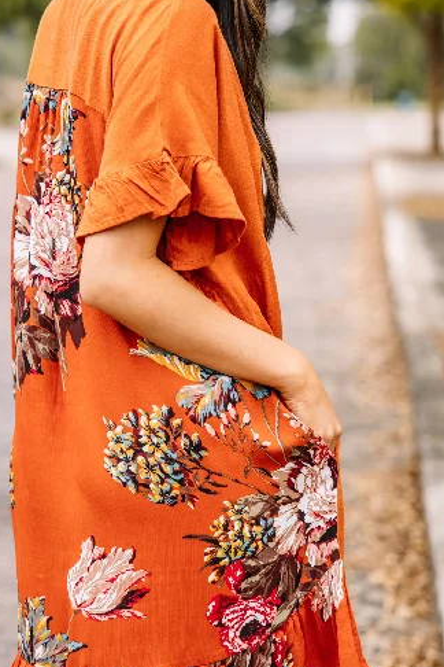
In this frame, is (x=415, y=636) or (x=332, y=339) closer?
(x=415, y=636)

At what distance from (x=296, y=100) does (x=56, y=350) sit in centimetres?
7249

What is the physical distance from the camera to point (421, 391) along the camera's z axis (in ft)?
23.6

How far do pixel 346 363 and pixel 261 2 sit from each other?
6.50 m

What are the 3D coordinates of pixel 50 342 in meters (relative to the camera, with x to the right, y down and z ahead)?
(-0.24, 0.01, 1.94)

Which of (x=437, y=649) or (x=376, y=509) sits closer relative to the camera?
(x=437, y=649)

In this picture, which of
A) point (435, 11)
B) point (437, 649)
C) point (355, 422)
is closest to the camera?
point (437, 649)

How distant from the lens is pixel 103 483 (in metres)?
1.86

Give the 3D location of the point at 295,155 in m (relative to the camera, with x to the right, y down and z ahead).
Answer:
(1.61, -3.90, 31.31)

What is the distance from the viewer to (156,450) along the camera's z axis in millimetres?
1843

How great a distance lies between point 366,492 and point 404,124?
41.6 meters

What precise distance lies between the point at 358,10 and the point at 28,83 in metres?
79.6

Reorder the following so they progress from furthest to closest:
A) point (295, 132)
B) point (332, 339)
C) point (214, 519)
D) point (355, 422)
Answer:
point (295, 132) > point (332, 339) > point (355, 422) > point (214, 519)

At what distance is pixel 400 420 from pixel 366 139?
32.3 m

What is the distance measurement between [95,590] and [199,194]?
21.5 inches

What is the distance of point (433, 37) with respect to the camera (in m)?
29.6

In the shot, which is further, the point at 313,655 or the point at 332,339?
the point at 332,339

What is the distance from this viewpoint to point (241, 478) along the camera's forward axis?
6.14ft

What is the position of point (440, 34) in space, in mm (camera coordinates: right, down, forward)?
(4530, -6182, 29664)

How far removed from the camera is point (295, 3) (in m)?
77.6

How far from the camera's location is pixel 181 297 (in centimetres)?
179

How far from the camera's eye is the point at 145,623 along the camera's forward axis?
6.16 feet

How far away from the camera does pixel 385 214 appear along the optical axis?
16.7 meters
